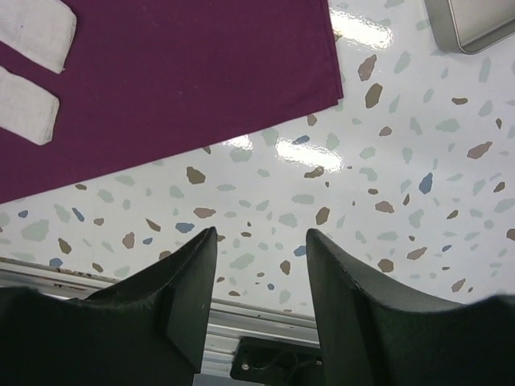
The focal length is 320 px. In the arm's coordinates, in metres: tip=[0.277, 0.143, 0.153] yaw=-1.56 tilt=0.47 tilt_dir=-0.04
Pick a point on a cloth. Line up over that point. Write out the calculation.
Cloth: pixel (163, 80)
Spot straight below the gripper: (258, 153)
Offset right in the image ≈ -0.074 m
Offset up in the image ≈ 0.062 m
Image right, in the arm's axes = (cos(yaw), sin(yaw)) = (cos(-1.56), sin(-1.56)) = (0.011, -1.000)
Image up, in the arm's axes = (-sin(yaw), cos(yaw)) = (1.000, 0.011)
Move = offset right × image right + offset up × image up = -0.074 × (0.011, -1.000) + 0.062 × (1.000, 0.011) = (0.061, 0.075) m
Target = tip + move = (0.277, 0.143) + (0.061, 0.075) = (0.338, 0.218) m
Length of the move = √(0.061² + 0.075²) = 0.097 m
Lined up before the move (within 0.02 m)? 0.097 ≥ 0.02, so no
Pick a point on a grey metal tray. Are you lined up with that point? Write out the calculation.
Grey metal tray: pixel (467, 26)
Spot straight below the gripper: (258, 153)
Offset right in the image ≈ 0.162 m
Offset up in the image ≈ 0.102 m
Image right, in the arm's axes = (cos(yaw), sin(yaw)) = (cos(-1.56), sin(-1.56)) = (0.011, -1.000)
Image up, in the arm's axes = (-sin(yaw), cos(yaw)) = (1.000, 0.011)
Move = offset right × image right + offset up × image up = 0.162 × (0.011, -1.000) + 0.102 × (1.000, 0.011) = (0.104, -0.161) m
Target = tip + move = (0.277, 0.143) + (0.104, -0.161) = (0.381, -0.018) m
Length of the move = √(0.104² + (-0.161)²) = 0.192 m
Lined up (within 0.02 m)? 0.192 ≥ 0.02, so no
